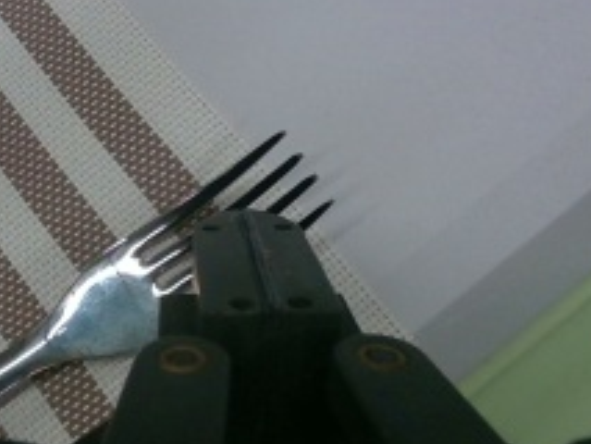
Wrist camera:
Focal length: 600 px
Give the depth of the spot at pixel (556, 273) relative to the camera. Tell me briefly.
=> 13.8 centimeters from the camera.
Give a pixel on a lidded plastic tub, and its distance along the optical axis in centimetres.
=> I can't tell, because I don't see any lidded plastic tub.
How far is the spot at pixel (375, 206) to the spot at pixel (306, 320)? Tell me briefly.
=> Looks like 6.5 centimeters.
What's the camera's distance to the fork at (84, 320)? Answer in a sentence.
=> That's 12.6 centimeters.
